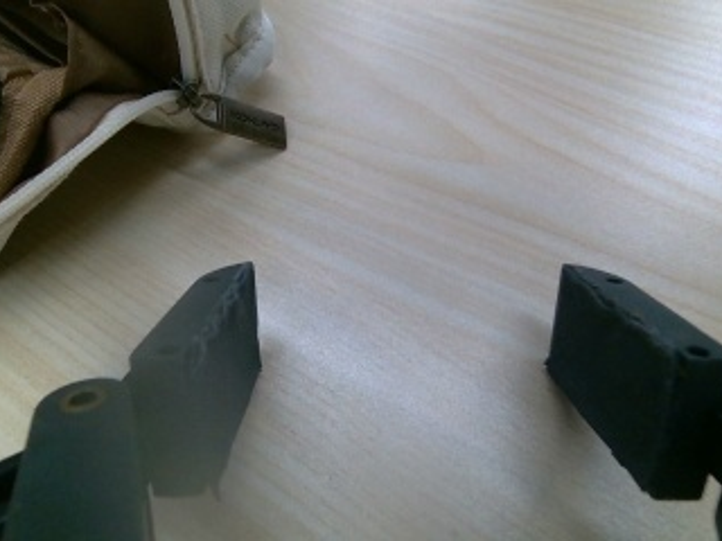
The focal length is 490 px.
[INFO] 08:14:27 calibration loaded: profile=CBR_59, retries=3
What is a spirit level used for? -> A spirit level is used to check whether a surface is perfectly horizontal or vertical.
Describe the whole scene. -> A pale surface with a wood-grain pattern fills most of the view, with soft light reflecting off it. An open fabric pouch or bag with a brown interior, pale edging and a dark zipper pull sits in the upper left corner. Two dark gripper fingers reach in from the lower left and lower right, with empty space between them.
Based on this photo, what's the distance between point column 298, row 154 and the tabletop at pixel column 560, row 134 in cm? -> 7.8 cm or so.
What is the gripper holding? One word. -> Nothing
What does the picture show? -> It shows two dark gripper fingers open above a light wood-grain surface, with part of an open zippered fabric bag or pouch at the upper left.
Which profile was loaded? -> Profile CBR_59
